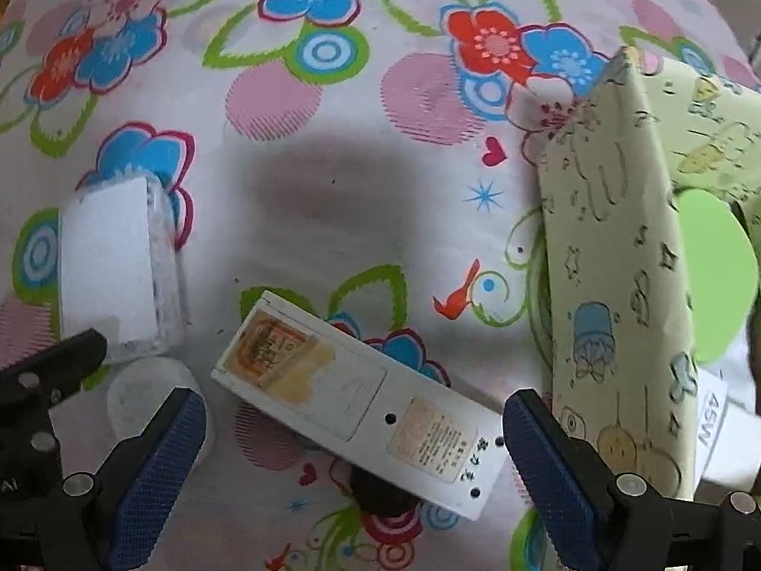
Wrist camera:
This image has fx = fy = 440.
Operator: Where along the depth axis is the long white power strip, counting from the camera?
Robot: 6.4 inches
Operator: Where along the depth axis is the green patterned fabric bin, counting from the camera?
Robot: 6.3 inches
Operator: Where along the depth axis is the green lid, counting from the camera?
Robot: 6.5 inches
Operator: Can the hand, opened 3 inches, get around the long white power strip? Yes or no?
Robot: yes
Operator: Distance, the green patterned fabric bin seen at x=710, y=290 to the green lid seen at x=718, y=247?
Robot: 1.0 inches
